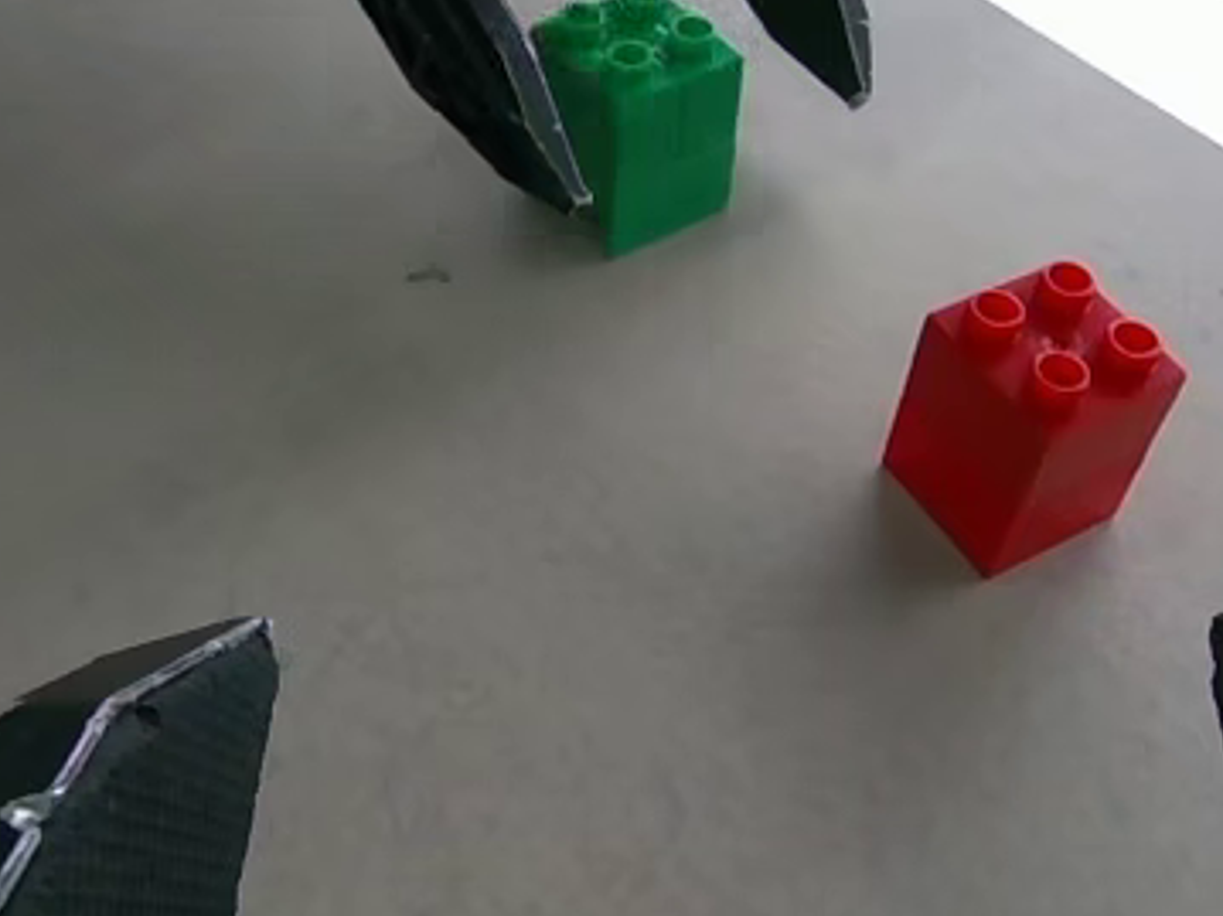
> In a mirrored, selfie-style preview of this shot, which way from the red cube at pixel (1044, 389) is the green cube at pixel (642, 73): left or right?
right
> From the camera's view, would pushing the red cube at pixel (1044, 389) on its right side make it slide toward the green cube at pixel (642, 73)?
yes
